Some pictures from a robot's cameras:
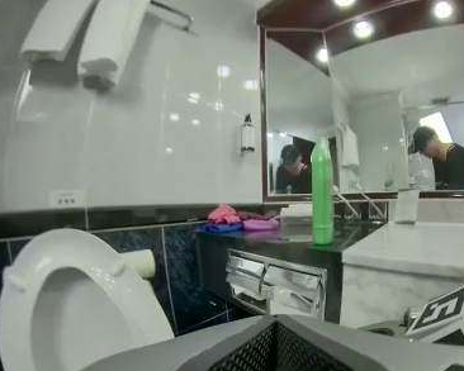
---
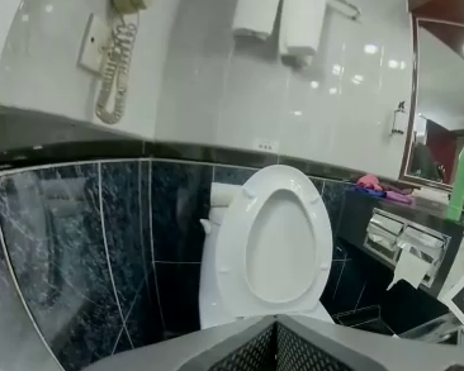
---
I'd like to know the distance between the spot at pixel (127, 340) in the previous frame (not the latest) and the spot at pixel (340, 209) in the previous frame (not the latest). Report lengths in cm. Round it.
88
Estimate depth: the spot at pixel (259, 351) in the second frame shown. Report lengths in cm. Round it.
7
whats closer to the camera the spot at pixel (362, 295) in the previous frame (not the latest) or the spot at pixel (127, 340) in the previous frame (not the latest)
spot at pixel (362, 295) in the previous frame (not the latest)
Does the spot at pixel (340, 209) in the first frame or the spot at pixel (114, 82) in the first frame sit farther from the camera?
spot at pixel (340, 209) in the first frame
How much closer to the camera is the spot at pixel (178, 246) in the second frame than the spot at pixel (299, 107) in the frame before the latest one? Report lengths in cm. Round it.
27
